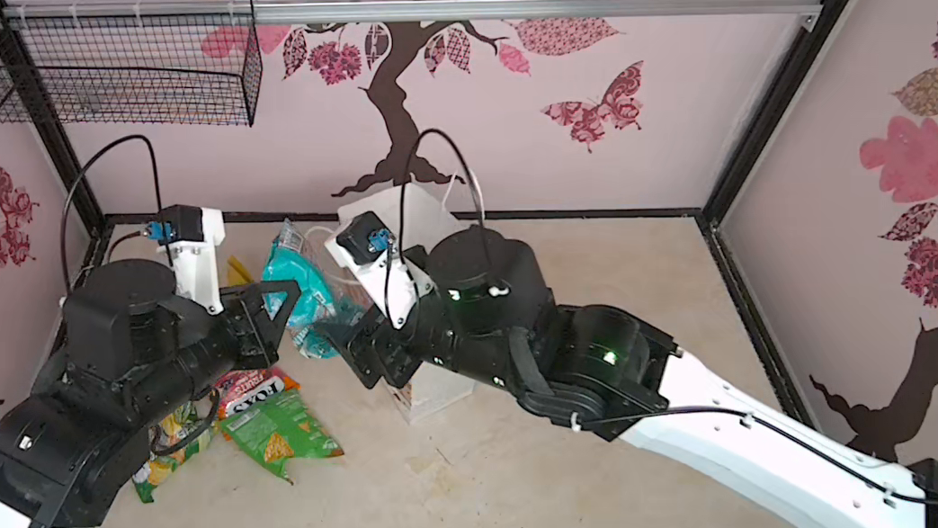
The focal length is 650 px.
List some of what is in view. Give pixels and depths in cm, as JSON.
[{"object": "black wire basket", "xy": [172, 57], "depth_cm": 109.2}]
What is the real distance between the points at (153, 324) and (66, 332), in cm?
5.4
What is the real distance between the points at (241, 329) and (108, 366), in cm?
13.2
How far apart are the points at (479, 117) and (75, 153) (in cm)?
71.6
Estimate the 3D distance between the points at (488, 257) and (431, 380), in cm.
36.2
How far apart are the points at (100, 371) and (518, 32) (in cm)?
83.0
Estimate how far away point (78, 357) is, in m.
0.429
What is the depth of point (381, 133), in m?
1.148
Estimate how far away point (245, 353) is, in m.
0.544
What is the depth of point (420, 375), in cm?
73.1
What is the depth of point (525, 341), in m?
0.437
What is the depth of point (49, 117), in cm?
106.9
